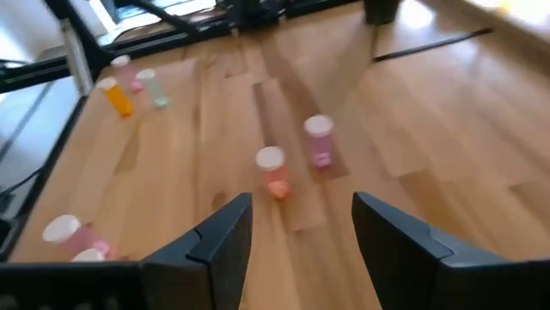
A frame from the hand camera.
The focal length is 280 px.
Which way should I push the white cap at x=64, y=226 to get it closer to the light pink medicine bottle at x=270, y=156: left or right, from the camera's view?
right
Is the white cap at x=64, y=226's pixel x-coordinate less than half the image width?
yes
